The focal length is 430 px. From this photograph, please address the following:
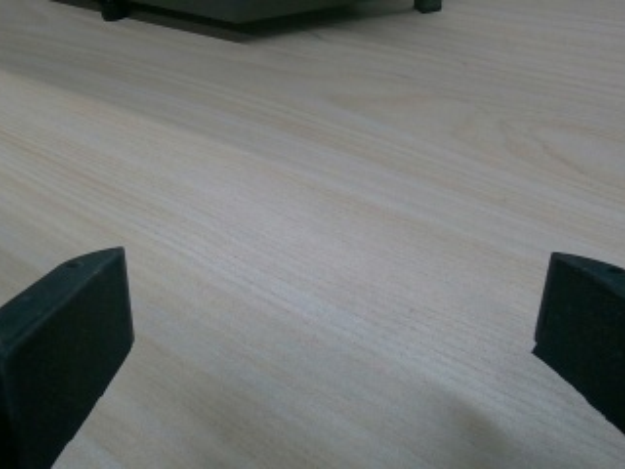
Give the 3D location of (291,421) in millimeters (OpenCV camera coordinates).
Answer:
(-5, 49, 112)

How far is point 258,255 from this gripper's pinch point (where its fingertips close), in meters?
0.042

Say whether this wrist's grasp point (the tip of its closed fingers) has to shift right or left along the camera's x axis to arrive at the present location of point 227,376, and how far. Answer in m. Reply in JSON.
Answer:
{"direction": "left", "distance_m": 0.028}

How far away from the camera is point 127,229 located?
0.157 meters

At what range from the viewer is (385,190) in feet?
0.553

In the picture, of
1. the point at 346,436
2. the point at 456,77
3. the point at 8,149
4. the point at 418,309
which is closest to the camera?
the point at 346,436

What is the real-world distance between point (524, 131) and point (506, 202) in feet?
0.158

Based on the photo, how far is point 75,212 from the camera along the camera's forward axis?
0.163 m

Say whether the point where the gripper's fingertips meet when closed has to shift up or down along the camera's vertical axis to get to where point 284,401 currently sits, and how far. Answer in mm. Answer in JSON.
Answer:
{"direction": "down", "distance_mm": 39}

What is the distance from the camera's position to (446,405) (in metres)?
0.115

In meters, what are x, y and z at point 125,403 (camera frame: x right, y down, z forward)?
(-0.052, 0.047, 0.115)

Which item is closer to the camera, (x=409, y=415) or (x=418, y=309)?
(x=409, y=415)

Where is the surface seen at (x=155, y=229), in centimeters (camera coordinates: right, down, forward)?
(-5.9, -0.2, 15.7)

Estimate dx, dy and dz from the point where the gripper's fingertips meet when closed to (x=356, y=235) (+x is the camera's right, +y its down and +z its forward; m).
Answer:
(0.012, -0.006, 0.041)

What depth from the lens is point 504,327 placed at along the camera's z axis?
0.129 m

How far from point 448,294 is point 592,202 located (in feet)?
0.242

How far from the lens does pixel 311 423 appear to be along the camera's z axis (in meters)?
0.112

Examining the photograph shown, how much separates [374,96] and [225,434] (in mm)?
167

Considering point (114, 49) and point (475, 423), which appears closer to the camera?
point (475, 423)

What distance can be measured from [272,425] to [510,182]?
0.128m

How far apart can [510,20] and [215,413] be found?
10.87 inches

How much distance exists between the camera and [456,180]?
0.562 feet

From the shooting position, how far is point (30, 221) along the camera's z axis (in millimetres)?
160

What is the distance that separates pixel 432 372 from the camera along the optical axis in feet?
0.396

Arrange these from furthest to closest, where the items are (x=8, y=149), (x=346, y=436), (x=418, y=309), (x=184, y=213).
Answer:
(x=8, y=149) > (x=184, y=213) > (x=418, y=309) > (x=346, y=436)

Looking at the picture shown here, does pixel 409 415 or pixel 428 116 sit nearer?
pixel 409 415

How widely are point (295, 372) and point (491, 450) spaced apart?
0.175ft
